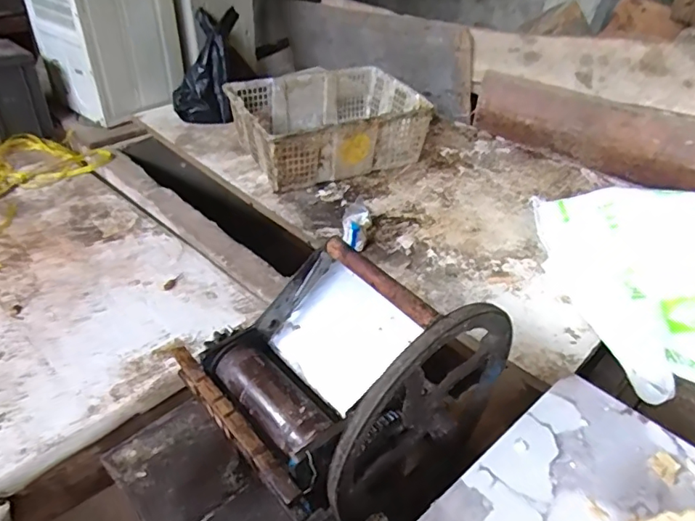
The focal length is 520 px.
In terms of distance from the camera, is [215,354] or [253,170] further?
[253,170]

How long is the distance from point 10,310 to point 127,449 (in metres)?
0.439

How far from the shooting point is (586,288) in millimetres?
989

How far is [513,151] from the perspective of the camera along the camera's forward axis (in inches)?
59.74

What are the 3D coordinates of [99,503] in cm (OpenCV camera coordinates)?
(-60.4, 59.3, 127.6)

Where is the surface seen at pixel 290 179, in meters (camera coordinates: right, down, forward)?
(-0.140, -0.198, 1.280)

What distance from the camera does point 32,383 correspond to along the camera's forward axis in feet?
2.766

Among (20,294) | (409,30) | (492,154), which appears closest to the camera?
(20,294)

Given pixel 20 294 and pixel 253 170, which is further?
pixel 253 170

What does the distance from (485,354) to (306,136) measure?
80.2 centimetres

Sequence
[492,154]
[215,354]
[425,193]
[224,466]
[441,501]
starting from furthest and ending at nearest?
[492,154] > [425,193] > [224,466] > [215,354] > [441,501]

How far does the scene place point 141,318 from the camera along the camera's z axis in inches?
38.38

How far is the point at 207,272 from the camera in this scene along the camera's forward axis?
1.098 metres

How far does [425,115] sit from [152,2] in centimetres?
96.4

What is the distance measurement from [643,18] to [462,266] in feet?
5.953

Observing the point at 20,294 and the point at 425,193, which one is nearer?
the point at 20,294

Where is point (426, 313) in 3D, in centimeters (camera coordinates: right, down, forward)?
(8.0, 5.3, 52.8)

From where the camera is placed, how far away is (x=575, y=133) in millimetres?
1465

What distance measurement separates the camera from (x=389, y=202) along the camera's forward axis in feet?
4.199

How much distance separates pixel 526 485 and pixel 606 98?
4.045 feet

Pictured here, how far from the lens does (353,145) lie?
1.304 m

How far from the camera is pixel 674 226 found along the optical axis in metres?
0.914

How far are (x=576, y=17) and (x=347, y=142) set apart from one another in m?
0.733
